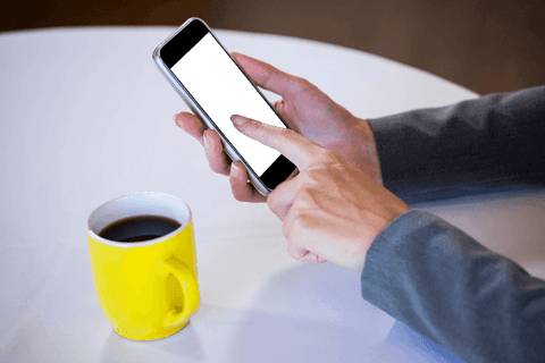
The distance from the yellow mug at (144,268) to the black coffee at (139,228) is 50 mm.
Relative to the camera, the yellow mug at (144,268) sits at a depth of 488 mm.
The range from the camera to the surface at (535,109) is 691 mm.
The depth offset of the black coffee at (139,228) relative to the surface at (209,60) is -82 mm.
